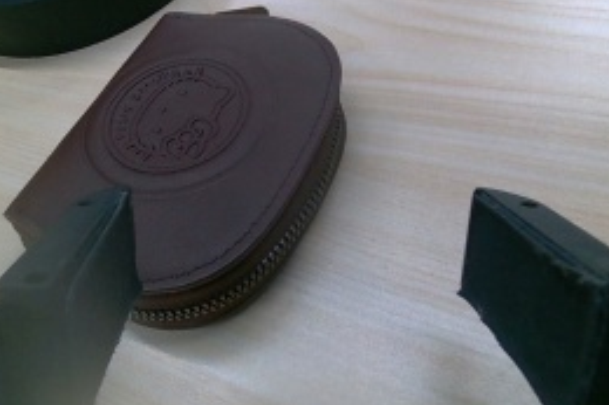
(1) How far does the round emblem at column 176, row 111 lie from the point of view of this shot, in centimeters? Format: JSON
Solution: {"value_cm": 16.3}
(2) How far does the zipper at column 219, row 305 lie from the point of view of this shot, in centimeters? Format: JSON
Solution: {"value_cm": 13.8}
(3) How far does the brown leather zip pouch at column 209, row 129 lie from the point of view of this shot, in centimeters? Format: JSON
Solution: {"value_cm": 15.6}
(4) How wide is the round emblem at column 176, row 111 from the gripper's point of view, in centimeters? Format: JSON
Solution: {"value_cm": 4.6}
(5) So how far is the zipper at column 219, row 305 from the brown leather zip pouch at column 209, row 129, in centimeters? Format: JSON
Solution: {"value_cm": 5.3}
